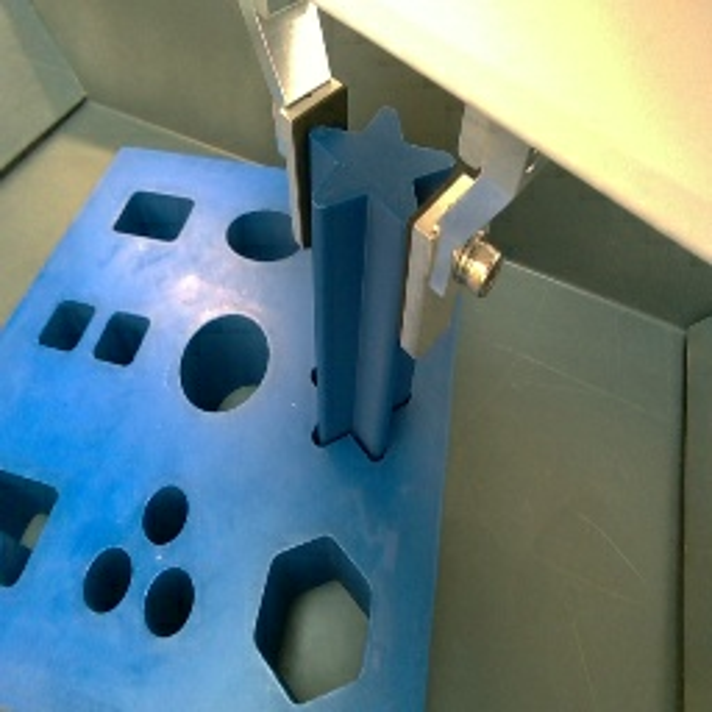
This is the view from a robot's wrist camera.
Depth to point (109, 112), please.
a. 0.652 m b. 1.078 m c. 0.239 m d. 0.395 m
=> d
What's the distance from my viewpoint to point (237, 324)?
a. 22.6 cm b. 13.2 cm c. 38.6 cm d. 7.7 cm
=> a
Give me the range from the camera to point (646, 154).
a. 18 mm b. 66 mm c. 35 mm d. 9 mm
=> b
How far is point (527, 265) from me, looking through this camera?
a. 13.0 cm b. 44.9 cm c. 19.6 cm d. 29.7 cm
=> d
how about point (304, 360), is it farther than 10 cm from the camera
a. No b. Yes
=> b
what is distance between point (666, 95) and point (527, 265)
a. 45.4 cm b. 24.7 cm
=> b
